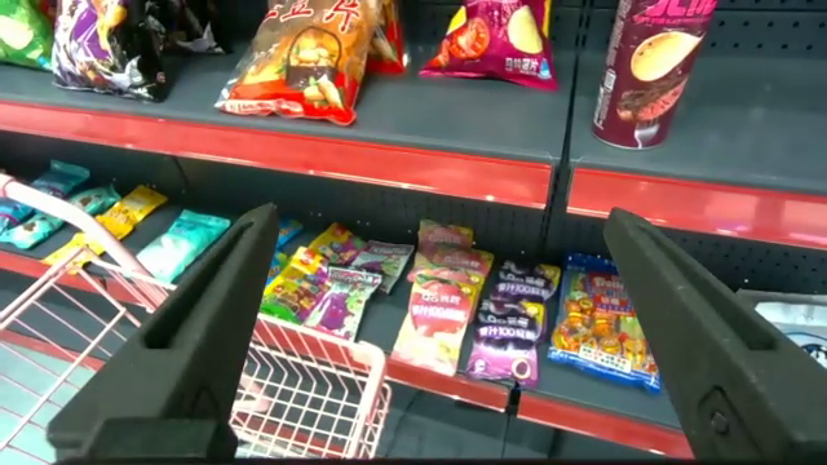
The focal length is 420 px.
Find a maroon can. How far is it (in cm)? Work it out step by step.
Location: (659, 31)
Edges: (607, 59), (686, 78)
Size in pixels = sqrt((686 - 607)^2 + (78 - 59)^2) = 81 px
Real size: about 6.3 cm
Distance = focal length * real size / size in pixels = 420 * 6.3 / 81 = 32.7 cm
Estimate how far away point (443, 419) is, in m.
1.00
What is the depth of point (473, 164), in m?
0.38
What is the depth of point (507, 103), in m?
0.46
